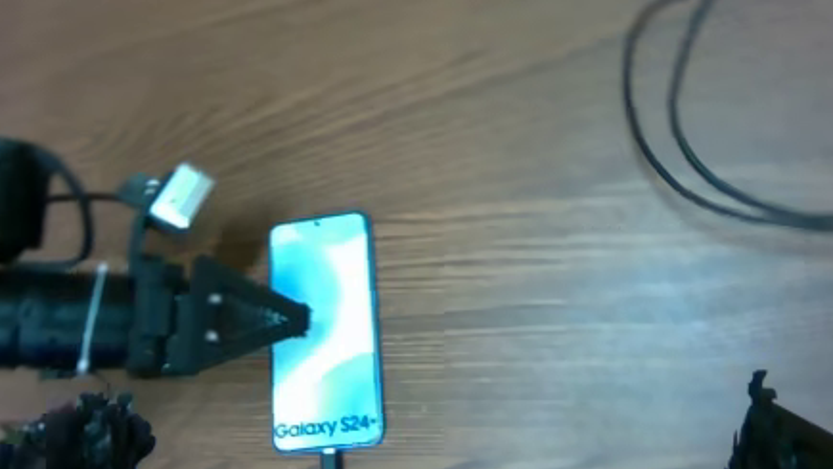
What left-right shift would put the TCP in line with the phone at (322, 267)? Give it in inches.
left by 3.4 in
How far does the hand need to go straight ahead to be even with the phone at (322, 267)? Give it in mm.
314 mm
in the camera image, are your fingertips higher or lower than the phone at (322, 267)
lower
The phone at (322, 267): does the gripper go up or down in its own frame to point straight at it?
down
